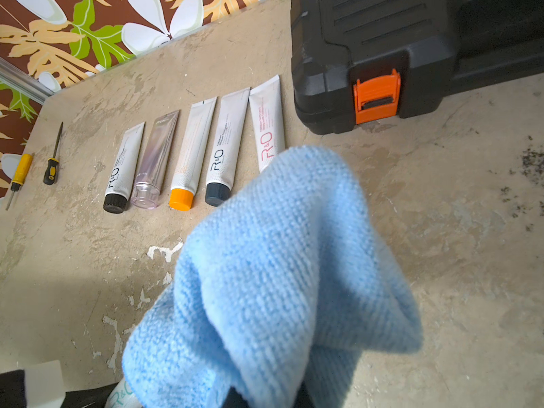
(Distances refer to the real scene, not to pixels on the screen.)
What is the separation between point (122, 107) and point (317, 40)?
429 mm

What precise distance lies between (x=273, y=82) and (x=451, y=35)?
0.199 m

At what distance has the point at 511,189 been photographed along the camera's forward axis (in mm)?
194

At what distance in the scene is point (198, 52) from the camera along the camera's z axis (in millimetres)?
414

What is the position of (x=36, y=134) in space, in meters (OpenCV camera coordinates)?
(-0.621, -0.171, 0.579)

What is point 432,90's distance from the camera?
0.638ft

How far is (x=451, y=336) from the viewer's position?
180mm

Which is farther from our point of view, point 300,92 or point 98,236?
point 98,236

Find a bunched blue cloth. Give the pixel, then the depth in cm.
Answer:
[275, 283], 6.3 cm

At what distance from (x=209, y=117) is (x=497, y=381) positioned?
0.386m

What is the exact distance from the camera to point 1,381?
0.142m

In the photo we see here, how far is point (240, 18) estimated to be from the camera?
0.398 m

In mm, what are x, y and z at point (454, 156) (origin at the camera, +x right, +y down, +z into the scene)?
(167, -41, 216)

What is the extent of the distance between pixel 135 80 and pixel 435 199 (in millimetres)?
557

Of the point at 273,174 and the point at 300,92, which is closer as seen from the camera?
the point at 273,174

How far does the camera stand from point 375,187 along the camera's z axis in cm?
23.2

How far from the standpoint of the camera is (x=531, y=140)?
199 millimetres

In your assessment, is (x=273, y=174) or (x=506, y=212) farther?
(x=506, y=212)
